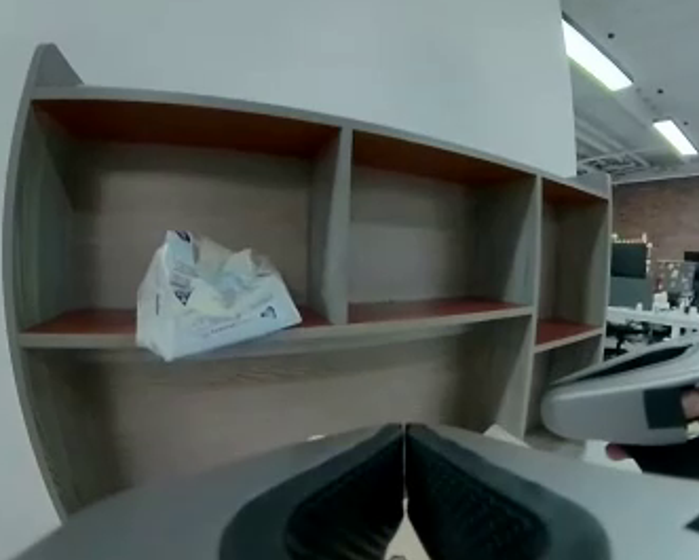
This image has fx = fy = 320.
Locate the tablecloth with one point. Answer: not in frame
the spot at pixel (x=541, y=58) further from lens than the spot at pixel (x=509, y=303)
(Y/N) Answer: Y
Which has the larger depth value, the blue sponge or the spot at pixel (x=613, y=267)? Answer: not in view
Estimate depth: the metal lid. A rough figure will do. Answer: not in the image
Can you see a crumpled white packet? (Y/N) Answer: Y
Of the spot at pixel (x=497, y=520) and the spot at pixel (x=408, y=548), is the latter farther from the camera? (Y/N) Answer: Y
